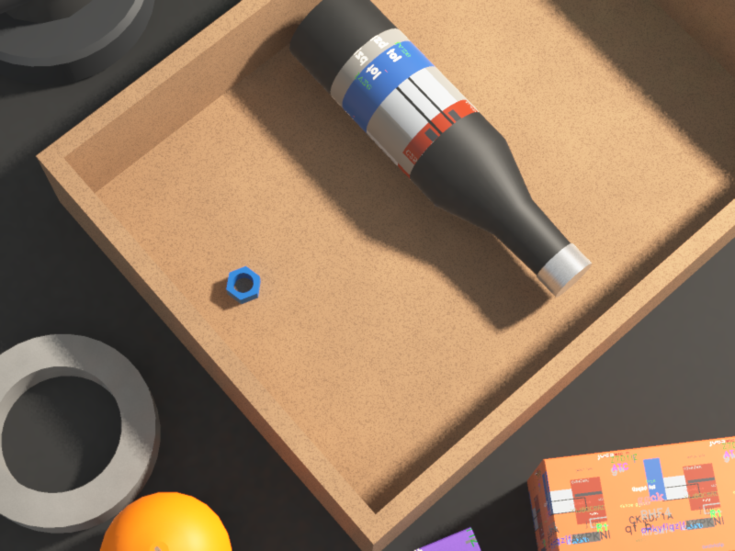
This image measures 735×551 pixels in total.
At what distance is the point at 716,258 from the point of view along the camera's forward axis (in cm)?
90.4

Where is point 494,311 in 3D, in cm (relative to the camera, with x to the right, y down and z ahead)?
(7.9, 2.3, 88.7)

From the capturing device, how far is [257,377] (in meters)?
0.871

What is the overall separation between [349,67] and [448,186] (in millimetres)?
97

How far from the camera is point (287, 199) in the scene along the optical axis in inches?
35.70

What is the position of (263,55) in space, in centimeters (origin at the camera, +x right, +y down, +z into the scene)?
(-6.8, -14.3, 92.5)

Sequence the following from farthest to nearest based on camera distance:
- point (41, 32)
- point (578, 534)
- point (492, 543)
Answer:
point (41, 32) > point (492, 543) > point (578, 534)

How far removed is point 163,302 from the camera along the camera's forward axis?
809 millimetres

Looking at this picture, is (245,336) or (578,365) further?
(245,336)

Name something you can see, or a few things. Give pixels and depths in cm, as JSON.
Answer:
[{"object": "bottle", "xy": [431, 132], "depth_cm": 86.0}]

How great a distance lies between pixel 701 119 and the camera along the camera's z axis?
0.930 metres

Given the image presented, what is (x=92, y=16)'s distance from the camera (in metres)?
0.908

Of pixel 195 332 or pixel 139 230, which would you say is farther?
pixel 139 230

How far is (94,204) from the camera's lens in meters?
0.826

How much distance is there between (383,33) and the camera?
0.881 metres

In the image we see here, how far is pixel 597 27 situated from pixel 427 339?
0.807 feet

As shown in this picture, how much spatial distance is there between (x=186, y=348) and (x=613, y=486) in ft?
0.897

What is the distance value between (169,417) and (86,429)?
50 millimetres
